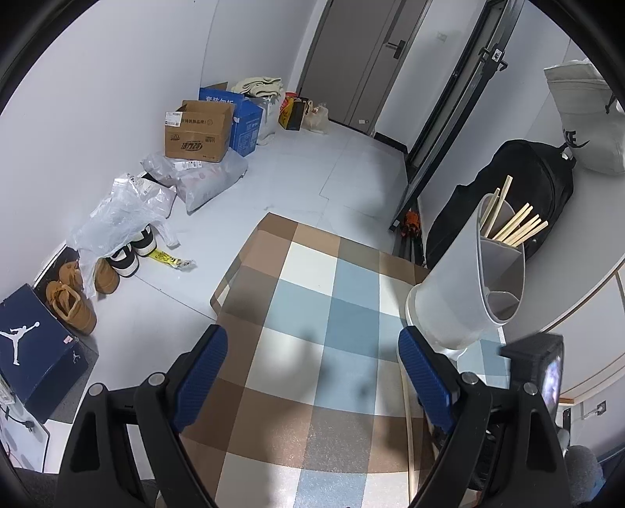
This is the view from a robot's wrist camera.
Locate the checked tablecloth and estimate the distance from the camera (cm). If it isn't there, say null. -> x=297, y=313, 24.6cm
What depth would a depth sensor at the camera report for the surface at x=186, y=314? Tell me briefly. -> About 60.8cm from the camera.
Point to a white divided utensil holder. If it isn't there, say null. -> x=465, y=289
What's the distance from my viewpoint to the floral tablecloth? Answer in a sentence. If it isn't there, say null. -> null
